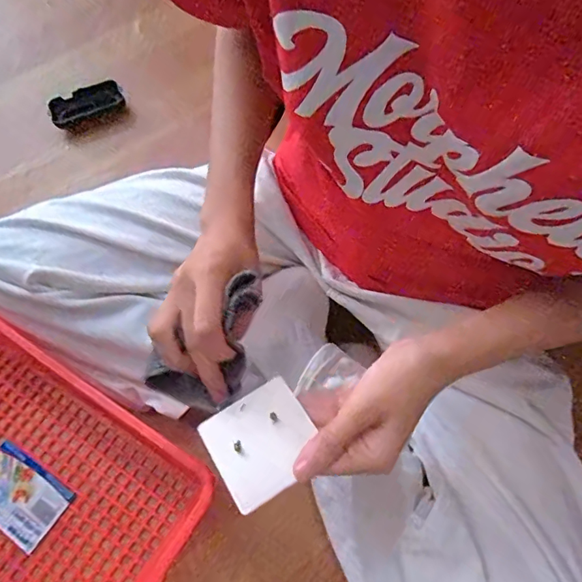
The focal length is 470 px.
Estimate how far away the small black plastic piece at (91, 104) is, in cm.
72.4
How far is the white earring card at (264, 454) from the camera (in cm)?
32.2
